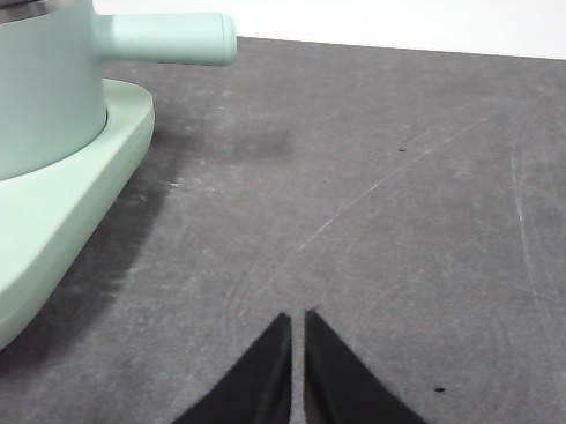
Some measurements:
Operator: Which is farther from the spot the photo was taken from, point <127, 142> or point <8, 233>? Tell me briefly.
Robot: point <127, 142>
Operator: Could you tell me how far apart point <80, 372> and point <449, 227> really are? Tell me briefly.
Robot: Estimated: 0.246 m.
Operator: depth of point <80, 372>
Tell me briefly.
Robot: Approximately 0.250 m.
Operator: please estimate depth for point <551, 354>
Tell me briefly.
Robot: 0.270 m from the camera.
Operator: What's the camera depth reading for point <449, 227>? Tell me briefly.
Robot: 0.358 m.
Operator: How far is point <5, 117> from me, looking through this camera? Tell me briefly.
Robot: About 0.265 m.
